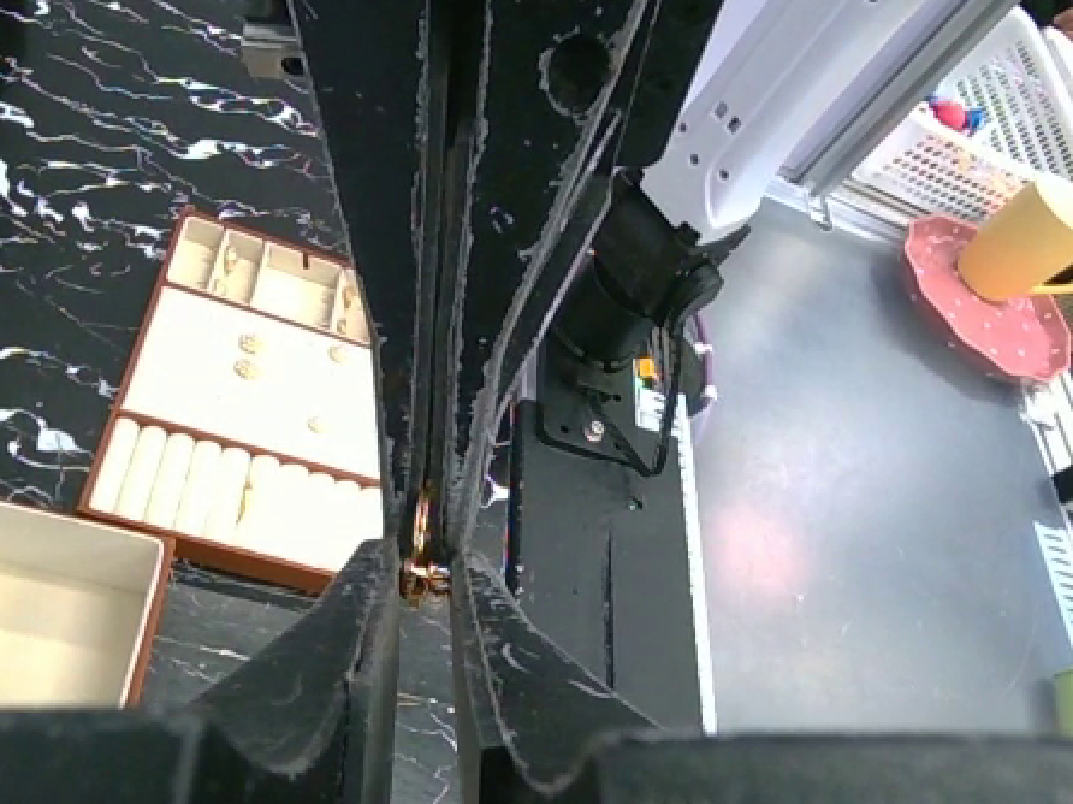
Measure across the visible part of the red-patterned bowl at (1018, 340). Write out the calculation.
Real size ≈ 18.8 cm
Edge pixels: (909, 235), (1056, 373)
Apparent size = √((1056 - 909)² + (373 - 235)²) = 202 px
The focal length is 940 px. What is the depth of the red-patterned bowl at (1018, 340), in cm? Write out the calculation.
Depth = focal length × real size / apparent size = 940 × 18.8 / 202 = 87.5 cm
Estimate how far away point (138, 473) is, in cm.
46.4
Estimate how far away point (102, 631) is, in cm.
43.4
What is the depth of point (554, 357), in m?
0.634
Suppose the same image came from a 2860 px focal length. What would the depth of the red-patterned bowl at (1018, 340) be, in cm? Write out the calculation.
Depth = focal length × real size / apparent size = 2860 × 18.8 / 202 = 266.2 cm
